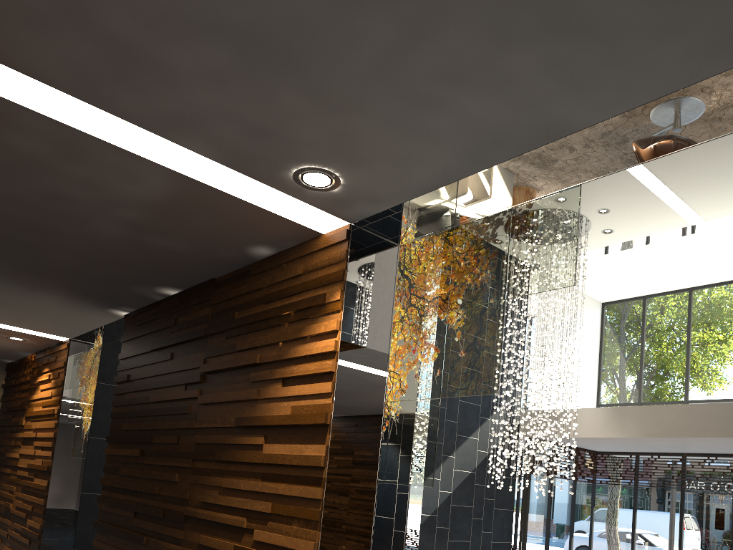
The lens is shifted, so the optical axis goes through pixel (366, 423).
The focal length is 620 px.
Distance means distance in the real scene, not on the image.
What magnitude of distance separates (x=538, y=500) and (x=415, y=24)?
34.3ft

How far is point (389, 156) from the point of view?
2216mm

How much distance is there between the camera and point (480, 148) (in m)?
2.11

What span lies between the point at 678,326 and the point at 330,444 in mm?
11046

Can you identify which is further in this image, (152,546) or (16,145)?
(152,546)

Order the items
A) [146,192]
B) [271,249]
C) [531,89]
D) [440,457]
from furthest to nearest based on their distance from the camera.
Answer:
[440,457]
[271,249]
[146,192]
[531,89]

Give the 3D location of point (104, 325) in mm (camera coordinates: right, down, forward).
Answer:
(-2277, -849, 5358)

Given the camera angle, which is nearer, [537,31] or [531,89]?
[537,31]

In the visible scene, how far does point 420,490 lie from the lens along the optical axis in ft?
30.5

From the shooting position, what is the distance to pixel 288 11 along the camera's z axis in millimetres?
1578

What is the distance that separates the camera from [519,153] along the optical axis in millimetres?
2121

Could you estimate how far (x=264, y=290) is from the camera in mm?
3308

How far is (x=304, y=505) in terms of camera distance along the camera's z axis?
277 cm

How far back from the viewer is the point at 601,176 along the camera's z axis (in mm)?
2217

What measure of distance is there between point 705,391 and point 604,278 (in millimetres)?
2744

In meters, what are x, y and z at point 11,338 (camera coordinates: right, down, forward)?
(-3.65, -0.87, 6.35)

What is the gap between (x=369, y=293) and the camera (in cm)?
287

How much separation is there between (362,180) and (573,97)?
87 centimetres

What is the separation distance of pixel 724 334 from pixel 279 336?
10.6 m

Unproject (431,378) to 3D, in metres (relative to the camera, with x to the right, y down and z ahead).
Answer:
(0.42, -0.29, 4.00)

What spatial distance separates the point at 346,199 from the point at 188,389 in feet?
5.87

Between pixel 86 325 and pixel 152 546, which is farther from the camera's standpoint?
pixel 86 325

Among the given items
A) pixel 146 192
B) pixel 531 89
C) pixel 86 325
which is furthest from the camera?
pixel 86 325
